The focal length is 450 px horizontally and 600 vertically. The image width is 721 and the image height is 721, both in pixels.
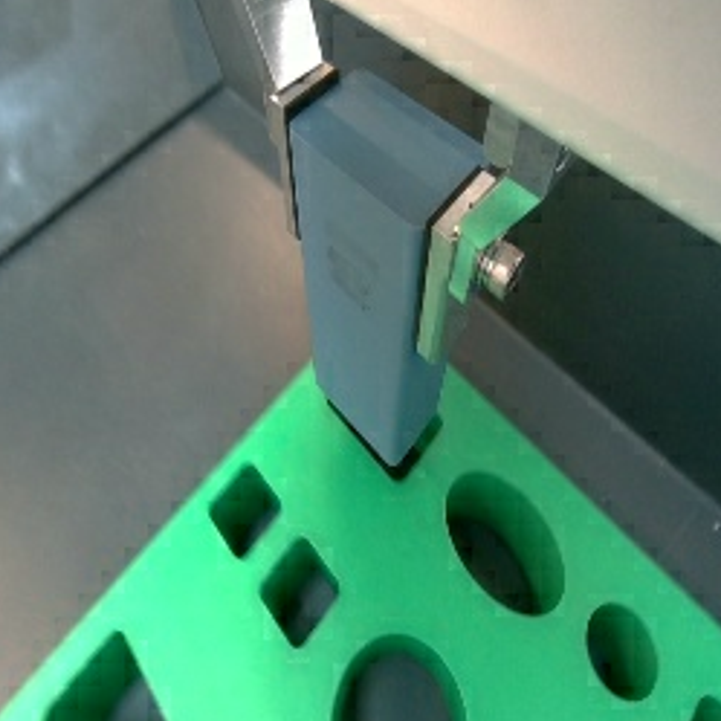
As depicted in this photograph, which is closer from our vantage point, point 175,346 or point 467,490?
point 467,490

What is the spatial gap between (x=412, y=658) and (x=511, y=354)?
5.94 inches

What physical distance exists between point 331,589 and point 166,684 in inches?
3.41

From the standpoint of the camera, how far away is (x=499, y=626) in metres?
0.184

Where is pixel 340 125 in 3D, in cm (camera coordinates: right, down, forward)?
(-0.6, -5.0, 12.7)

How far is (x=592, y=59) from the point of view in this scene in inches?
2.64

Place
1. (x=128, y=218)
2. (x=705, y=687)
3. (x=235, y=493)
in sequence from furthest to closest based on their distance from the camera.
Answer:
1. (x=128, y=218)
2. (x=235, y=493)
3. (x=705, y=687)

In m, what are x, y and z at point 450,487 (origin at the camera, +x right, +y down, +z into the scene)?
(0.041, 0.044, 0.210)

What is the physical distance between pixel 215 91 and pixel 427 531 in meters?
0.378

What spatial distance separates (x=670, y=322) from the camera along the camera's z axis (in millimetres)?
221

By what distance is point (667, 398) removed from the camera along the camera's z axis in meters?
0.243

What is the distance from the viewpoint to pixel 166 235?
1.152 feet

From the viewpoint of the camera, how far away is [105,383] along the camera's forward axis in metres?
0.298

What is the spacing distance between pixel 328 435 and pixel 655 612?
0.148 meters

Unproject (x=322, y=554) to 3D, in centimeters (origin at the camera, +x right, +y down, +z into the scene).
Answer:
(-1.7, 6.4, 19.9)

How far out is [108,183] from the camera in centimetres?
38.1

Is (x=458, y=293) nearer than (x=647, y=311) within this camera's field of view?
Yes

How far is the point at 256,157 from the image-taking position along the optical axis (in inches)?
15.10

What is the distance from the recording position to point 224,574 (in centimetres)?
19.7

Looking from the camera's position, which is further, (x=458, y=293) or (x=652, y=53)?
(x=458, y=293)

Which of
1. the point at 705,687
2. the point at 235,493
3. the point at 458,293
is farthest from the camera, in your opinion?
the point at 235,493

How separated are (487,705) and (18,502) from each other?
275 mm

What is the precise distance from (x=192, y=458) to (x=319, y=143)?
197 mm
